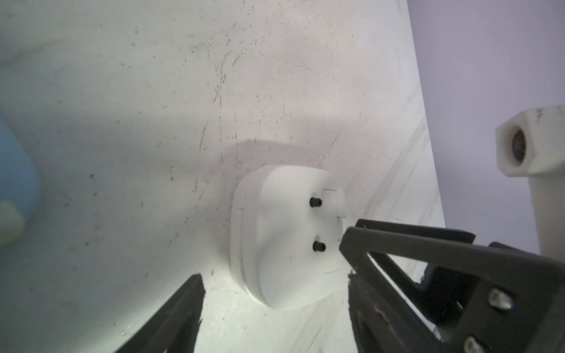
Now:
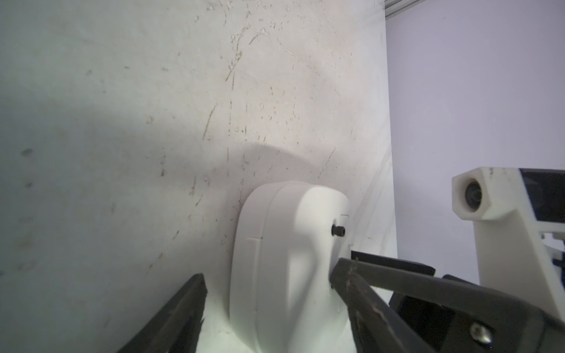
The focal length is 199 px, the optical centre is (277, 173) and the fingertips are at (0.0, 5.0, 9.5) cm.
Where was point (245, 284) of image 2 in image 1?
[236, 247]
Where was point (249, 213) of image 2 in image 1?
[236, 196]
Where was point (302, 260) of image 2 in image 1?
[271, 224]
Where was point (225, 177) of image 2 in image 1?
[221, 176]
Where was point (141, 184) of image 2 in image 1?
[158, 187]
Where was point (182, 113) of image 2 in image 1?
[182, 134]
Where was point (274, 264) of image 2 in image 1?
[249, 228]
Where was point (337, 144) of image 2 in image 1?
[342, 130]
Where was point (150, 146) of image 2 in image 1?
[161, 161]
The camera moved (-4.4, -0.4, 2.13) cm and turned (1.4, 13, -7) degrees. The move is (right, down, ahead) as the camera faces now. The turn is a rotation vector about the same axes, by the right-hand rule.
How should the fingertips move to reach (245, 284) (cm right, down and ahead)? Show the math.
Same point in image 1: (236, 247)
Lens distortion: small
With the camera's turn undone = (236, 247) rotated by (-1.4, -13, 7) degrees = (175, 250)
Parallax in x = 175 - 245 = -70 px
Pixels from centre = 175 - 277 = -102 px
Depth = (focal length * move right - pixels from centre * move ahead) / parallax = (199 * (-4.4) - (-102) * 2.13) / (-70) = (-875.6 - (-217.26)) / (-70) = -658.34 / (-70) = 9.4 cm
Right of the camera ~ -1.5 cm
Down from the camera ~ 4.9 cm
From the fingertips = (right, down, depth) - fingertips = (-1.5, 4.9, 9.4) - (0.0, 5.0, 9.5) = (-1.5, -0.1, -0.1) cm
Between the fingers? yes
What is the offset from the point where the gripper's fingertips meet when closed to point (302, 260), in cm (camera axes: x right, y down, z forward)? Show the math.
Same point in image 1: (271, 224)
Lens distortion: small
With the camera's turn undone = (271, 224) rotated by (-1.4, -13, 7) degrees = (218, 227)
Parallax in x = 218 - 302 = -84 px
Pixels from centre = 218 - 277 = -59 px
Depth = (focal length * move right - pixels from centre * move ahead) / parallax = (199 * (-4.4) - (-59) * 2.13) / (-84) = (-875.6 - (-125.67)) / (-84) = -749.93 / (-84) = 8.9 cm
Right of the camera ~ 1.1 cm
Down from the camera ~ 3.6 cm
From the fingertips = (right, down, depth) - fingertips = (1.1, 3.6, 8.9) - (0.0, 5.0, 9.5) = (1.1, -1.4, -0.6) cm
Between the fingers? maybe
